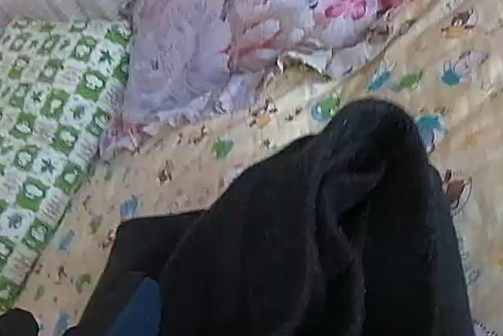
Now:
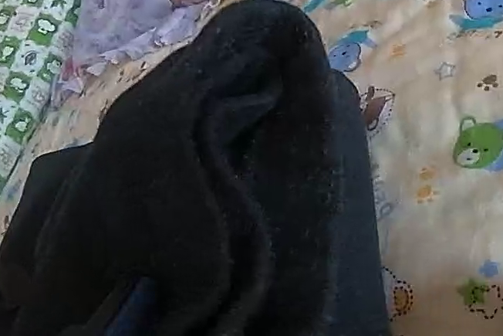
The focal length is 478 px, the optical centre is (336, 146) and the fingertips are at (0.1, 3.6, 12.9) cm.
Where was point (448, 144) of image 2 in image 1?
out of view
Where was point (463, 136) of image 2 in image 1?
out of view
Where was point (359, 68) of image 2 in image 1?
[435, 152]
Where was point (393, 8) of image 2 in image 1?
[459, 97]
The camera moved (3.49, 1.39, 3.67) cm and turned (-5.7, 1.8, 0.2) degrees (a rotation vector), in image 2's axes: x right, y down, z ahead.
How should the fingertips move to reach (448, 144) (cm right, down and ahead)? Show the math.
Match in image 1: out of view, so can't triangulate
Depth: about 16.2 cm
Right of the camera = (x - centre x) * depth / focal length = (448 - 336) * 16.2 / 478 = 3.8 cm
Down from the camera = (y - centre y) * depth / focal length = (144 - 146) * 16.2 / 478 = -0.1 cm
Offset = (right, down, depth) - fingertips = (3.8, -0.1, 16.2) - (0.1, 3.6, 12.9) = (3.7, -3.7, 3.3) cm
Between the fingers? no
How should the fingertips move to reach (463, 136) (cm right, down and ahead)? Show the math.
Match in image 1: out of view, so can't triangulate
Depth: about 16.0 cm
Right of the camera: about 4.4 cm
Down from the camera: about -0.3 cm
Offset = (right, down, depth) - fingertips = (4.4, -0.3, 16.0) - (0.1, 3.6, 12.9) = (4.3, -3.9, 3.1) cm
Between the fingers? no
